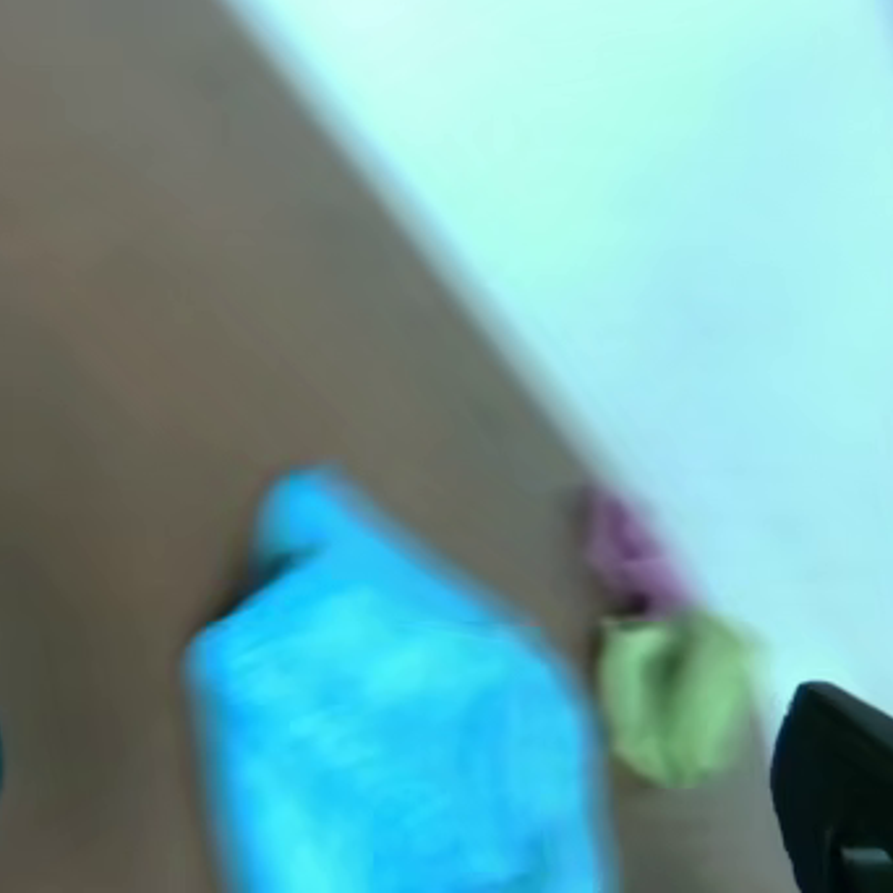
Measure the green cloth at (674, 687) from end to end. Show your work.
True size ≈ 12.4 cm
Edge pixels: (674, 617), (674, 784)
Apparent size = 784 − 617 = 167 px
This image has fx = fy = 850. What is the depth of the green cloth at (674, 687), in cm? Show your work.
Depth = focal length × true size / apparent size = 850 × 12.4 / 167 = 63.1 cm
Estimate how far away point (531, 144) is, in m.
0.642
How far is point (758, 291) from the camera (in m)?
0.712
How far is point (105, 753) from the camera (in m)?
0.254
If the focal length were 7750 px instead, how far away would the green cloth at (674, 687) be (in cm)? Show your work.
Depth = focal length × true size / apparent size = 7750 × 12.4 / 167 = 575.4 cm
